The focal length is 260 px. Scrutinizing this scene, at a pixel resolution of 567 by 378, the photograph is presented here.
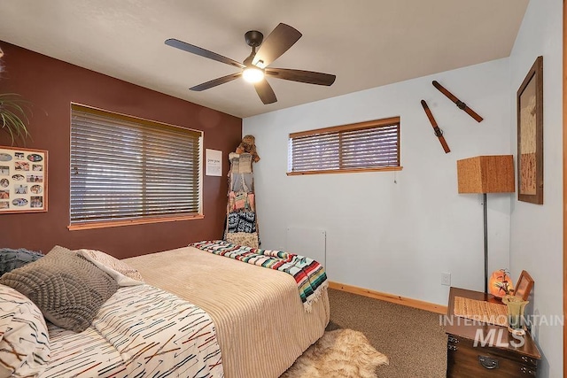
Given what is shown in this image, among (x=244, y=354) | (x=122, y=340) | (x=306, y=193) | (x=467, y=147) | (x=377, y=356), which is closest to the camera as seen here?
(x=122, y=340)

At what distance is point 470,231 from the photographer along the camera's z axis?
8.39 ft

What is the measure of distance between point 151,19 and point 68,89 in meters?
1.31

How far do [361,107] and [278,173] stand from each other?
1494 millimetres

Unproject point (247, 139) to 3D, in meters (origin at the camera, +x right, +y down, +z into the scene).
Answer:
(-0.57, -0.79, 4.15)

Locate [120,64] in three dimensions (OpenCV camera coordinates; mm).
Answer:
(-1579, -1207, 2531)

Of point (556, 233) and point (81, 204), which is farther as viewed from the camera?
point (81, 204)

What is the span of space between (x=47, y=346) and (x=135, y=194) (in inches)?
91.6

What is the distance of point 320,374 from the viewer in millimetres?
1768

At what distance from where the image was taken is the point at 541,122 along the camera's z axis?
1.38m

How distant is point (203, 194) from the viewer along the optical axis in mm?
3809

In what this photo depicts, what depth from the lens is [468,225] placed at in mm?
2568

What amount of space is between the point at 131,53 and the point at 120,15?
540 millimetres

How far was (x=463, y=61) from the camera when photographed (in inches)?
97.7

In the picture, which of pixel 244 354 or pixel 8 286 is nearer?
pixel 8 286

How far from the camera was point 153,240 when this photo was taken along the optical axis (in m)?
3.21

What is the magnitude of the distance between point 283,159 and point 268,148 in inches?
13.6

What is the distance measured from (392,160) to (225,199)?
249 centimetres

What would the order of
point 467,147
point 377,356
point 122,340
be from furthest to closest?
point 467,147 → point 377,356 → point 122,340

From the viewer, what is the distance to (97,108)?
2736mm

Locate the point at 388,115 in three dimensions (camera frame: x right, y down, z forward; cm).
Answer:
(122, -85, 304)

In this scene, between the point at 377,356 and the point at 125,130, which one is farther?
the point at 125,130

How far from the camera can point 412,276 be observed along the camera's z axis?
286 centimetres
